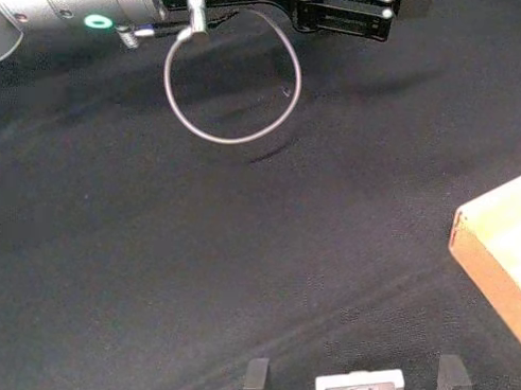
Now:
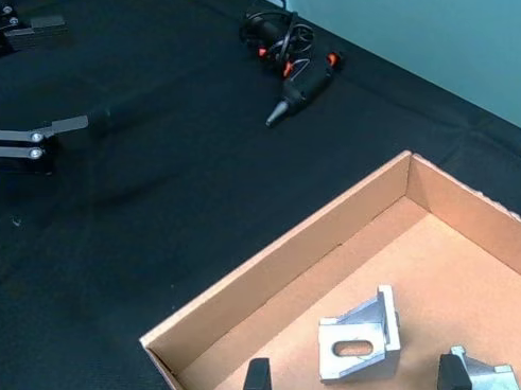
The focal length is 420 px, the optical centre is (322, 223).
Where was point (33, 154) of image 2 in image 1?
[384, 13]
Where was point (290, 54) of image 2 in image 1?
out of view
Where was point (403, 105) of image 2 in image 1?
out of view
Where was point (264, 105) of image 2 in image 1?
out of view
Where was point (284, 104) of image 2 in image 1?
out of view
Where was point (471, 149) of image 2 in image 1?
out of view
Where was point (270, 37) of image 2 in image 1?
out of view
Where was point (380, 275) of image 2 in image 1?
out of view
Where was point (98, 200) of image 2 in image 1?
[361, 86]
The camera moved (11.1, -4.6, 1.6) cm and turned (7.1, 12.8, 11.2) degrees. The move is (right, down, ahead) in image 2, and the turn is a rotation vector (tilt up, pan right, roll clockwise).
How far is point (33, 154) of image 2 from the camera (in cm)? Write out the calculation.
Match in image 1: (384, 13)
Lens distortion: small
Corrected for the turn = (384, 13) rotated by (-7.1, -12.8, -11.2) degrees = (254, 75)
Parallax in x = 254 − 33 = 221 px
Pixels from centre = 254 − 322 = -68 px
Depth = (focal length × move right − pixels from centre × move ahead) / parallax = (420 × 11.1 − (-68) × 1.6) / 221 = (4662 − (-108.8)) / 221 = 4770.8 / 221 = 21.6 cm
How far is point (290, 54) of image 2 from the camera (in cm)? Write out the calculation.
Match in image 1: out of view, so can't triangulate
Depth ≈ 38.2 cm
